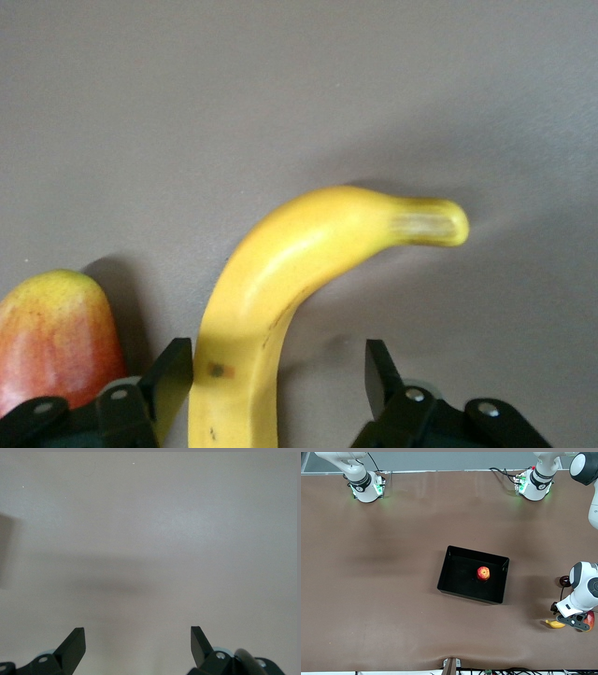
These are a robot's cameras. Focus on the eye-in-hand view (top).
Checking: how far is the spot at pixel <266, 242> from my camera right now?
approx. 14.7 cm

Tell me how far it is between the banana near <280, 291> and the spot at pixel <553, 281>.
approx. 11.9 cm

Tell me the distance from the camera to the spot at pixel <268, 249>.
approx. 14.6 cm

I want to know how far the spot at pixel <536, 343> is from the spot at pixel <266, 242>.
approx. 12.7 cm

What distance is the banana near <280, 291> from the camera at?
approx. 14.5 cm

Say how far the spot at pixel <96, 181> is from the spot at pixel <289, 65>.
approx. 12.2 cm

